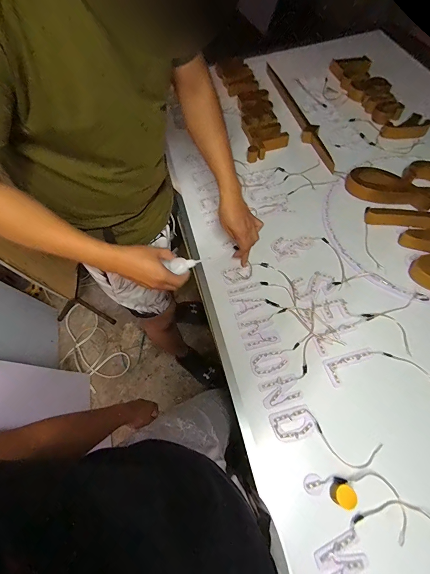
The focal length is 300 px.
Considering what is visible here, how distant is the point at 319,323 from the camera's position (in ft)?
2.282

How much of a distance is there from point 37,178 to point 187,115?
31.2 centimetres

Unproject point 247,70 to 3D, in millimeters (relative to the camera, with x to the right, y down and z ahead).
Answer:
(125, -830, 1123)

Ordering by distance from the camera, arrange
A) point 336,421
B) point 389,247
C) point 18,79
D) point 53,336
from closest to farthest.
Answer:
point 18,79 → point 336,421 → point 389,247 → point 53,336

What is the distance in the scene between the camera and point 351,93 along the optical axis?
3.526 ft

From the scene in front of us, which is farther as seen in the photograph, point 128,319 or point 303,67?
point 128,319

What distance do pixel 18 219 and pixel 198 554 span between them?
1.680 feet

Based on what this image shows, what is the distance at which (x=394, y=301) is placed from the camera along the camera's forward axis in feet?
2.333

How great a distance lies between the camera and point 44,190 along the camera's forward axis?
0.560m

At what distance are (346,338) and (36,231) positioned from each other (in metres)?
0.647

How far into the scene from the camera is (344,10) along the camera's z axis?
3.685 feet

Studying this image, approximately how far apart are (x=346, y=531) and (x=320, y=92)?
50.34 inches

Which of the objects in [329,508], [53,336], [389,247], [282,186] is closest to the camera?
[329,508]

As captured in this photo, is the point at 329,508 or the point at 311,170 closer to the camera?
the point at 329,508

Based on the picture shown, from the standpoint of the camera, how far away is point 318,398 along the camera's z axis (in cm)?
67.1

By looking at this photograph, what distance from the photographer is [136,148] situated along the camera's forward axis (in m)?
0.524

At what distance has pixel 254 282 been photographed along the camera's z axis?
2.456 feet

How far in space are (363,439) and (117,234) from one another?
67.1cm

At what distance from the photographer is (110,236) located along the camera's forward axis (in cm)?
69.1

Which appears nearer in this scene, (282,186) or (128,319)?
(282,186)

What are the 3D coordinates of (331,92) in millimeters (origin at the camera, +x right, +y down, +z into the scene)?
(430, -719, 1092)

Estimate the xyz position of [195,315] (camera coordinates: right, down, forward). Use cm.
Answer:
(-9.7, 14.3, 151.7)

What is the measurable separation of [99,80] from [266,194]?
1.846ft
